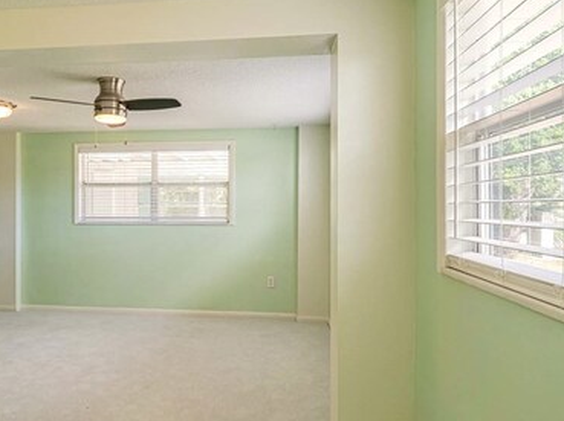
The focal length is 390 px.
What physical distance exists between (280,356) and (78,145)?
3.48m

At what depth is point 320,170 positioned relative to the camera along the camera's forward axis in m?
4.67

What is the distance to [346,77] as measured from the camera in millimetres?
1709

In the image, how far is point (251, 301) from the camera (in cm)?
470

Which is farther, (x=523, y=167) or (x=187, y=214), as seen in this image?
(x=187, y=214)

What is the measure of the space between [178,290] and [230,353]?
1440 mm

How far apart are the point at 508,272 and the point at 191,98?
285 cm

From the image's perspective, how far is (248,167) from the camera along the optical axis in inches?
185

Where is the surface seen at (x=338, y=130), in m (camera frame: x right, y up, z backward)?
(0.21, 0.33, -1.71)

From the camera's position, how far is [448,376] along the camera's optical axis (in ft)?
4.61

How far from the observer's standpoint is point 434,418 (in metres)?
1.51

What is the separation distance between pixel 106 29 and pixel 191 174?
3081mm

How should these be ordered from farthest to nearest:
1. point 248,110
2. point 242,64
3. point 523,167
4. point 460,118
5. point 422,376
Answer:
1. point 248,110
2. point 242,64
3. point 422,376
4. point 460,118
5. point 523,167

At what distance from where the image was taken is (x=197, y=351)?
11.4ft

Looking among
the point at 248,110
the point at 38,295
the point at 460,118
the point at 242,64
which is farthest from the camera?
the point at 38,295

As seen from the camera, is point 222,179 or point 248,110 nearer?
point 248,110

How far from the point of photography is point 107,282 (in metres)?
4.62

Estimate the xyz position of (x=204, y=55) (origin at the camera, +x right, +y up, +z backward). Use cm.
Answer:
(-39, 73, -186)

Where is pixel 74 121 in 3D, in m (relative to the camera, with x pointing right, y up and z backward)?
(-2.29, 0.98, -4.00)

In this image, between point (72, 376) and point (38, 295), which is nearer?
point (72, 376)

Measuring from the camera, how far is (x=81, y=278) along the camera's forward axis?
181 inches

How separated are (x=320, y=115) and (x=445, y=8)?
9.12 ft

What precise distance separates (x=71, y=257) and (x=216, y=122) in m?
2.51
